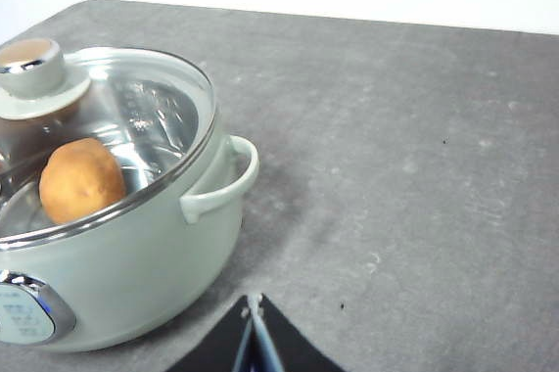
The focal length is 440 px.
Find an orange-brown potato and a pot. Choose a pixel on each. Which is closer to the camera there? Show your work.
Orange-brown potato: at (81, 182), depth ≈ 33.7 cm
Pot: at (92, 281), depth ≈ 27.3 cm
Compare the depths: 27.3 < 33.7
Answer: pot
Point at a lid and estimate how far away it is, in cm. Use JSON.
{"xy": [144, 102], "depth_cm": 39.9}
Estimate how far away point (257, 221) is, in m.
0.428
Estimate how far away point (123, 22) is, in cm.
83.5
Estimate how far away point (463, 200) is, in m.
0.413
